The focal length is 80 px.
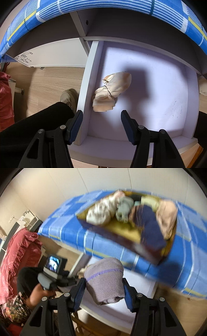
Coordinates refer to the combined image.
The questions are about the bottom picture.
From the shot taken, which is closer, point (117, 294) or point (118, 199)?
point (117, 294)

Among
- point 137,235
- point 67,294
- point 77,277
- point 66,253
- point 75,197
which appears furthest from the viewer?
point 66,253

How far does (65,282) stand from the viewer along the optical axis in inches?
9.95

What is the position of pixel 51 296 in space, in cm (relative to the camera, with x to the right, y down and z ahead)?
(-18.2, 13.7, 21.7)

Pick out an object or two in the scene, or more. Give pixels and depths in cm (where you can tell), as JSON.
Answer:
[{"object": "red quilt", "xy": [19, 258]}, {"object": "yellow tray", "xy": [121, 228], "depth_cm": 22.4}, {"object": "blue checked bedcover", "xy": [106, 244], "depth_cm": 21.7}]

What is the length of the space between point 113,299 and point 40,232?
70.9 centimetres

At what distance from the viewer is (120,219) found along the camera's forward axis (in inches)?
8.92

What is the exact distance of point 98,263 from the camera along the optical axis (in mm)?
119

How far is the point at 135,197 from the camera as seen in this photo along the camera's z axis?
0.242 meters

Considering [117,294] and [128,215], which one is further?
[128,215]

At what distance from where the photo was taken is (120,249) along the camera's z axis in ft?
0.657

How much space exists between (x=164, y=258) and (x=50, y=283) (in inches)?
12.78

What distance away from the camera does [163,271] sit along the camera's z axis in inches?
5.96

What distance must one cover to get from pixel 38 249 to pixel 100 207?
890 millimetres

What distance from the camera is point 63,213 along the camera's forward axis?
1.495ft

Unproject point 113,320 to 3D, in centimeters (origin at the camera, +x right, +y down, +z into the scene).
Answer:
(5.0, 29.1, 29.0)

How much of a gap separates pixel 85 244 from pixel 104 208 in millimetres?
131

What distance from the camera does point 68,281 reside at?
26.9 cm
